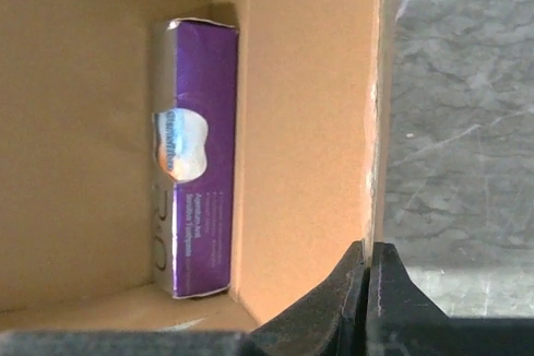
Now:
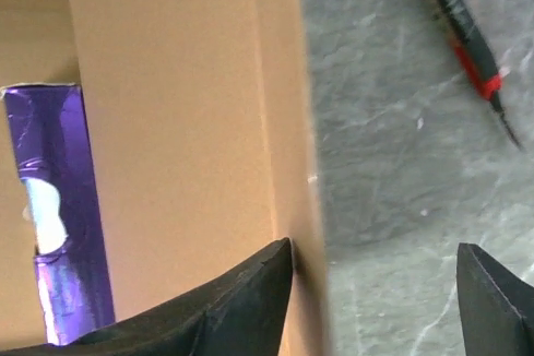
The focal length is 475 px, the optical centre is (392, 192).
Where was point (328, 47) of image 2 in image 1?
[522, 17]
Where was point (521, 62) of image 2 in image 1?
out of view
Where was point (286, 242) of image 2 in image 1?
moved
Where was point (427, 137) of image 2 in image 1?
out of view
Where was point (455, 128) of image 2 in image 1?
out of view
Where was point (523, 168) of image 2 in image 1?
out of view
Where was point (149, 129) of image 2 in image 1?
[316, 80]
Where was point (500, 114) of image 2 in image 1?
out of view
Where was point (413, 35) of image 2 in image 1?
out of view
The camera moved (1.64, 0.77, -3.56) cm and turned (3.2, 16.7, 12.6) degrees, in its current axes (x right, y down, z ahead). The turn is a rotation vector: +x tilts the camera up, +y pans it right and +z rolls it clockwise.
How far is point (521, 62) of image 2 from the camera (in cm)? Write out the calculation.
In image 1: out of view, so can't triangulate
Estimated depth ≈ 35.7 cm
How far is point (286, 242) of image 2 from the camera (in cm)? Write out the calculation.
In image 1: it moved, so can't triangulate
Estimated depth ≈ 14.7 cm
